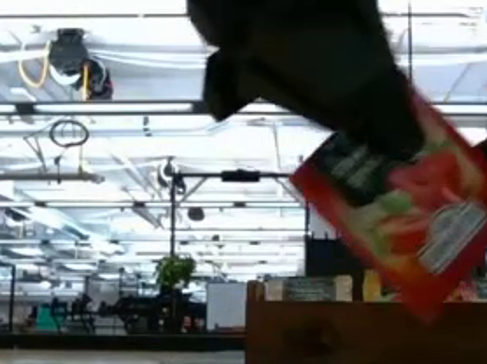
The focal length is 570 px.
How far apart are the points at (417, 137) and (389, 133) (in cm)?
1.2
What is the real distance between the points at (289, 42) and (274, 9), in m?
0.012
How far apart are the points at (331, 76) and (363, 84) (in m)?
0.013
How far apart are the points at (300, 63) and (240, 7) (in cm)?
4.3
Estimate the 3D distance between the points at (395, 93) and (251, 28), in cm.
5.7
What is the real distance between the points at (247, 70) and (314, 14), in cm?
3.4
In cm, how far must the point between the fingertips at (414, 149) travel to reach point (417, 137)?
0.6
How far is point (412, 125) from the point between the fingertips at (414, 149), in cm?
1.0
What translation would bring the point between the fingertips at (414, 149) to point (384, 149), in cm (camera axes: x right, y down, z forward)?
-1.1, 0.0, 0.2
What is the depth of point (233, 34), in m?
0.233
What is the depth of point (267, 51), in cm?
20.3
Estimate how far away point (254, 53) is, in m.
0.229
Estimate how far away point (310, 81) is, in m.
0.205
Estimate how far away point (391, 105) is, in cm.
21.0
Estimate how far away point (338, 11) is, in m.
0.206
